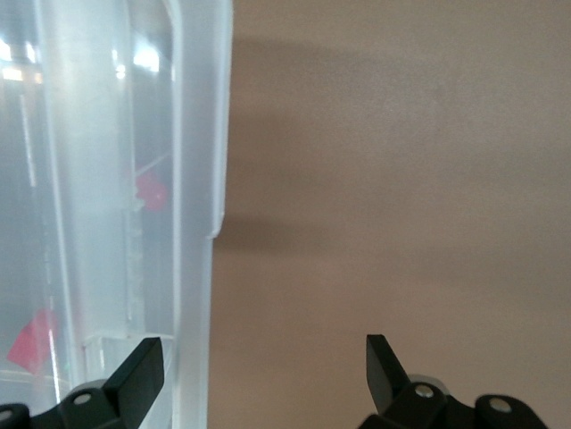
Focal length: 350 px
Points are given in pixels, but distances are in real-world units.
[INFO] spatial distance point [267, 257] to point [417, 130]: 17.1 cm.
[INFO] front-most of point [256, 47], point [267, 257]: Point [256, 47].
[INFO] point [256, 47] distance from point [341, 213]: 15.2 cm.
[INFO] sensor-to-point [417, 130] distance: 28.3 cm.
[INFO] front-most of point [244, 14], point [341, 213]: Point [244, 14].
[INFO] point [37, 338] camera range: 28.1 cm.
